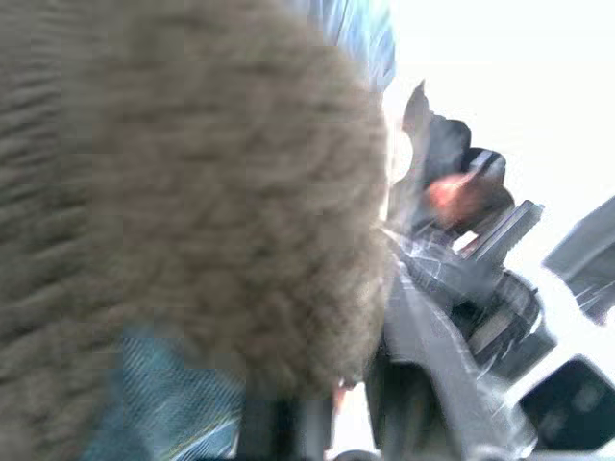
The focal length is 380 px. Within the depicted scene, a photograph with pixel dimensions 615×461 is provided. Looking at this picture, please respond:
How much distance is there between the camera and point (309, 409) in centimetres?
6.0

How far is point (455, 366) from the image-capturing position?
6.4 cm

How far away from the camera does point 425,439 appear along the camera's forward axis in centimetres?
6.2

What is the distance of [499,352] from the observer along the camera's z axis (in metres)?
0.15

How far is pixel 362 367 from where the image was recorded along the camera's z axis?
6.6cm

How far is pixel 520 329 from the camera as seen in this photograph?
0.467 feet

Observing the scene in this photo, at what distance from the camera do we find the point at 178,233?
2.52 inches

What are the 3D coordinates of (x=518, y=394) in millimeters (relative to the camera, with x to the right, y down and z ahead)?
(81, 64, 144)

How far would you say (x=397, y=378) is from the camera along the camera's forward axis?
6.4cm

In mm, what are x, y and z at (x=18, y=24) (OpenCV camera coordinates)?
(-50, -35, 65)

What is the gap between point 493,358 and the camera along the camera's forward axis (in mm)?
148

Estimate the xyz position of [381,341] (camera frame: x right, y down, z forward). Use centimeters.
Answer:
(1.3, 2.0, 6.6)

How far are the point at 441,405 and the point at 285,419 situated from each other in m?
0.02
